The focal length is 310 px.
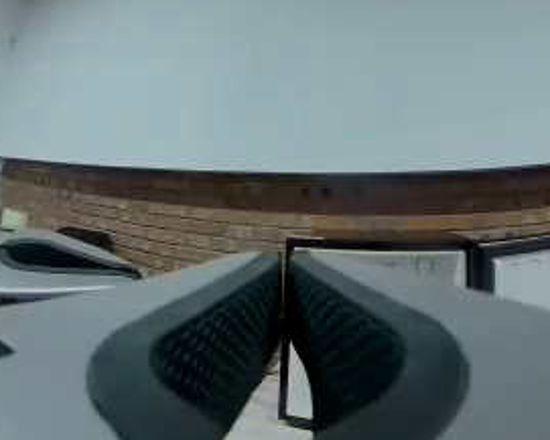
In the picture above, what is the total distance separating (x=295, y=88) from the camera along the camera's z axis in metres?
1.03

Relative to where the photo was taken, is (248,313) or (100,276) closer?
(248,313)

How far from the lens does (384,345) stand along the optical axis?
0.07 meters

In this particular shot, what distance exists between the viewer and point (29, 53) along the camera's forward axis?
1654 mm

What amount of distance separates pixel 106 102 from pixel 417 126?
4.599ft

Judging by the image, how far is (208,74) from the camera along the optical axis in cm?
114.4

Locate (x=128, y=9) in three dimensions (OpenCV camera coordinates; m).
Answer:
(-0.841, -1.097, 1.317)

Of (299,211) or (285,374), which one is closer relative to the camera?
(285,374)

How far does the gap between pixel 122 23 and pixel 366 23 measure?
4.281 feet

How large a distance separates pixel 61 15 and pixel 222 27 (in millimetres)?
1440

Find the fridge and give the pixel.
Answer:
(392, 258)

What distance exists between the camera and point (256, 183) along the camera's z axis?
1222mm

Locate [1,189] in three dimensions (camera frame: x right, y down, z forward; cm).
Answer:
(-200.6, -6.1, 188.2)

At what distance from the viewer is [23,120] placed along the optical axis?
1.60m

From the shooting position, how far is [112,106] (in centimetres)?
131.9

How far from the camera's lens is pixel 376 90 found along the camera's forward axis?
36.90 inches

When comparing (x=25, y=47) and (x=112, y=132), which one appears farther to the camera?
(x=25, y=47)

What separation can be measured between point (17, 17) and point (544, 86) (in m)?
3.47
